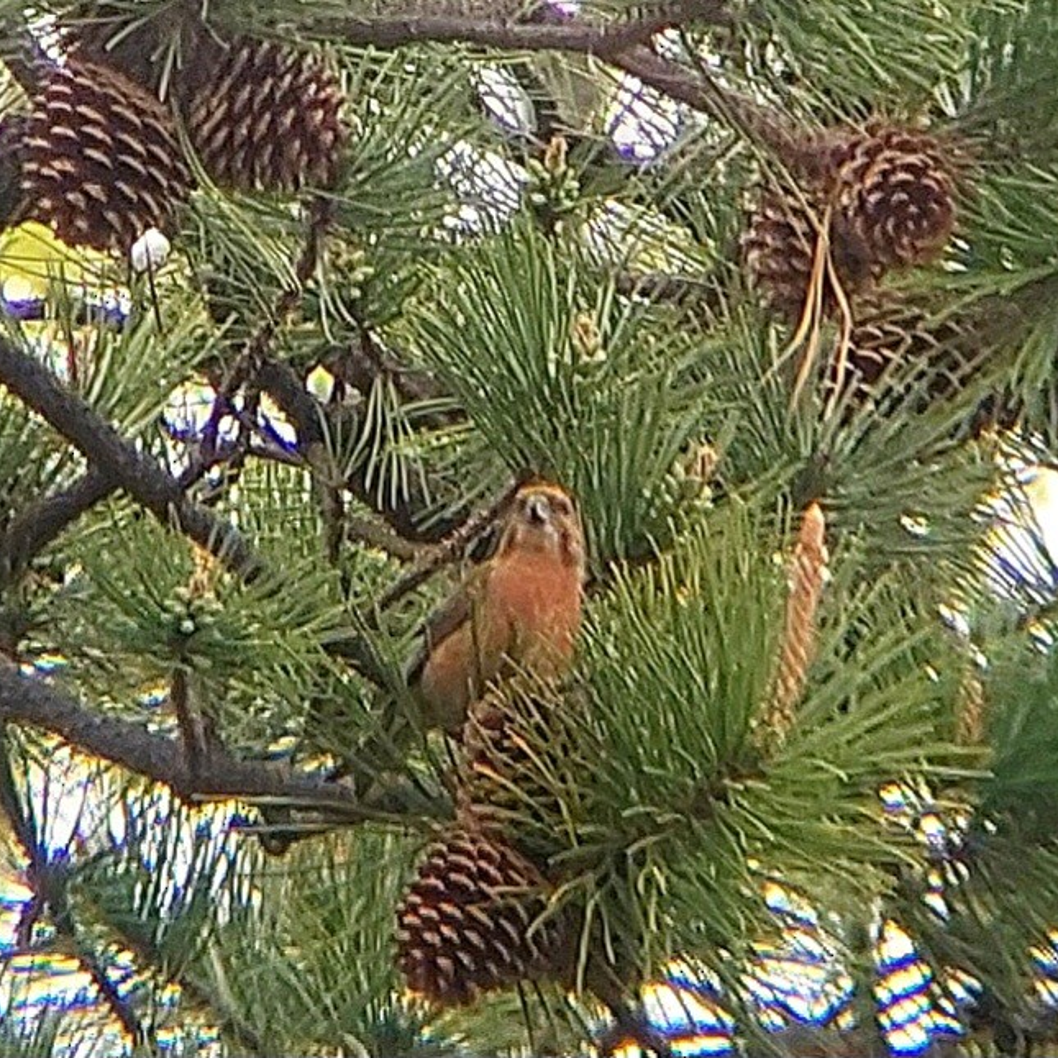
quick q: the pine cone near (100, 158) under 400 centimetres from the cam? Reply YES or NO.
YES

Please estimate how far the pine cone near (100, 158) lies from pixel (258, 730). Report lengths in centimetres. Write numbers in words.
thirty centimetres

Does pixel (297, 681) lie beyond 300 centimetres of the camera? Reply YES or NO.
NO

